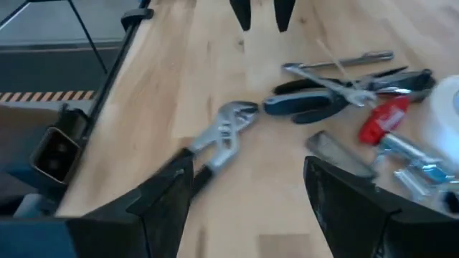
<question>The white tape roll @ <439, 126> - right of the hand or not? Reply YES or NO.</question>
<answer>YES.</answer>
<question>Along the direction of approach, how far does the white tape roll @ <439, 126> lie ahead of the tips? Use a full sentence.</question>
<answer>Along where the gripper points, the separation between its tips and the white tape roll @ <439, 126> is 3.7 inches.</answer>
